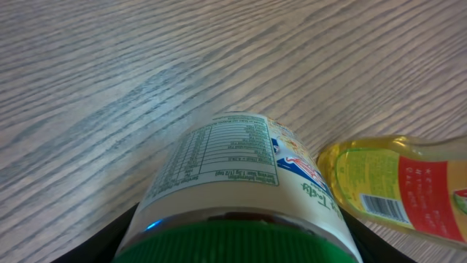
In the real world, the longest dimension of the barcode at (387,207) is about 2.9 cm.
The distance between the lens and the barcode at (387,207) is 14.5 cm.
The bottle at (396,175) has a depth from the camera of 13.6 cm.
